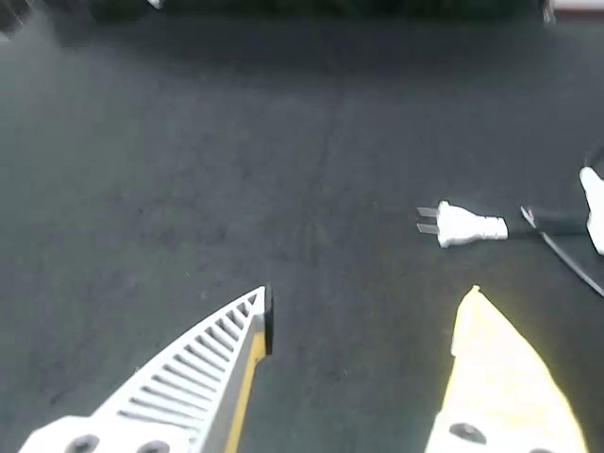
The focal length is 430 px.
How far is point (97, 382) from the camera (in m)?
0.227
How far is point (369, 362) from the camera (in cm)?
21.9
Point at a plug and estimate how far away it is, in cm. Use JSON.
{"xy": [458, 226], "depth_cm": 24.5}
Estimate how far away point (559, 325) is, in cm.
21.9
